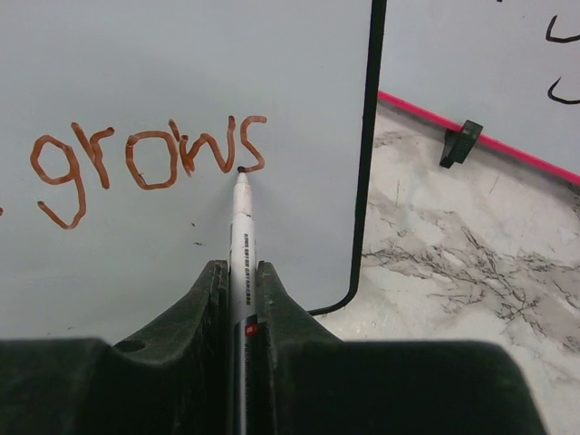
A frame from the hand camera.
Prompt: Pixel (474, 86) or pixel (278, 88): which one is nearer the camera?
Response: Comparing pixel (474, 86) and pixel (278, 88), the smaller distance from the camera belongs to pixel (278, 88).

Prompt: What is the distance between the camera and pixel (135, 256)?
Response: From where the picture was taken, pixel (135, 256) is about 20.1 centimeters away.

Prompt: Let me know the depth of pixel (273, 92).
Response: From the lens, pixel (273, 92) is about 15.8 centimeters away.

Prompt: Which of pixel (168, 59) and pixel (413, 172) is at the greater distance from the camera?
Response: Between pixel (168, 59) and pixel (413, 172), the one lying at greater depth is pixel (413, 172).

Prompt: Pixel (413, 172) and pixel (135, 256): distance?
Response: A straight line from pixel (413, 172) to pixel (135, 256) would be 23.0 centimeters long.

